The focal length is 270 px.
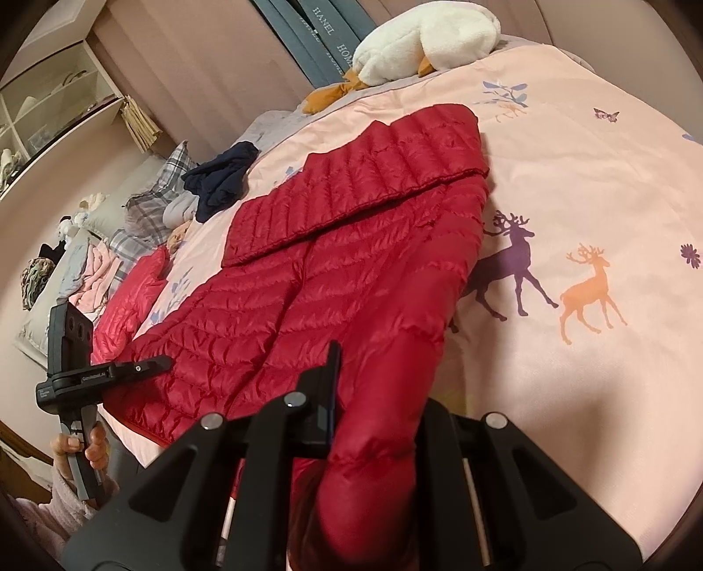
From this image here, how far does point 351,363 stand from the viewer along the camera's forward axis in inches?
3.88

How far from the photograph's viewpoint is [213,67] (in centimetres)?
102.3

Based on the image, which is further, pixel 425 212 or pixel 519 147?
pixel 519 147

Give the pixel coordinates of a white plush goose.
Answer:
[421, 34]

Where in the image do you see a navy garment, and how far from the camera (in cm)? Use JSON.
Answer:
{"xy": [219, 180], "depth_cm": 77.2}

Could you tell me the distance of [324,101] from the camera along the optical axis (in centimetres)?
86.2

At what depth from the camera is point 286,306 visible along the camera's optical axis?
0.729 ft

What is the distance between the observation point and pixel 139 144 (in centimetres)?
124.6

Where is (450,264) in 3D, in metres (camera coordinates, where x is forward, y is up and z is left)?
(0.123, 0.007, -0.046)

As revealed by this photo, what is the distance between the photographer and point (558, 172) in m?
0.209

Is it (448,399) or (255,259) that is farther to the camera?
(255,259)

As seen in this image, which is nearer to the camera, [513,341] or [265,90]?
[513,341]

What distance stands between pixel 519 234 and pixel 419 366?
0.181 meters

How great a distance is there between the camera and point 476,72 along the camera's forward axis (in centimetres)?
45.7

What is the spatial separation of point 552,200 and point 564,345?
0.146 m

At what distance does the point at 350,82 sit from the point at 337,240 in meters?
0.860

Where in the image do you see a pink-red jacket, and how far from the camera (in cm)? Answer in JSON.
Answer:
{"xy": [131, 302], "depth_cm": 63.8}

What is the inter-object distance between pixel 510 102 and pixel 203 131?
5.598ft

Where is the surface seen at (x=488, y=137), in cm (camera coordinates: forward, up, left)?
(31.7, 20.5, -19.6)

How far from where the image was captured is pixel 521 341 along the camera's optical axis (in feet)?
0.484
